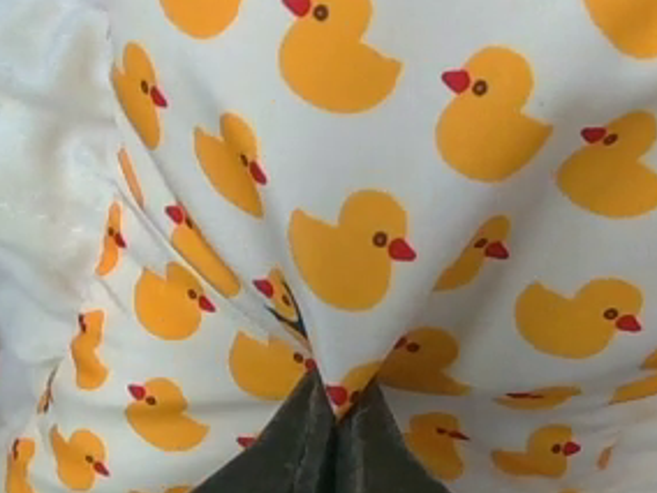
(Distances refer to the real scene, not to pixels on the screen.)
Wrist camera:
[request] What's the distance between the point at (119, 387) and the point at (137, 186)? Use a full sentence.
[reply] The vector from the point at (119, 387) to the point at (137, 186) has a length of 39 millimeters.
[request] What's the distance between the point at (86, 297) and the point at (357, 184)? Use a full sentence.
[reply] The vector from the point at (86, 297) to the point at (357, 184) has a length of 74 millimeters.
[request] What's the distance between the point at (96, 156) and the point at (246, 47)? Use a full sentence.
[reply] The vector from the point at (96, 156) to the point at (246, 47) has a length of 58 millimeters.
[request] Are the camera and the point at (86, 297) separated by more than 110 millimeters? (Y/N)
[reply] Y
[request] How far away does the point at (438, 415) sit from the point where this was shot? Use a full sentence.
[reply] Measured from the camera, the point at (438, 415) is 160 millimeters away.
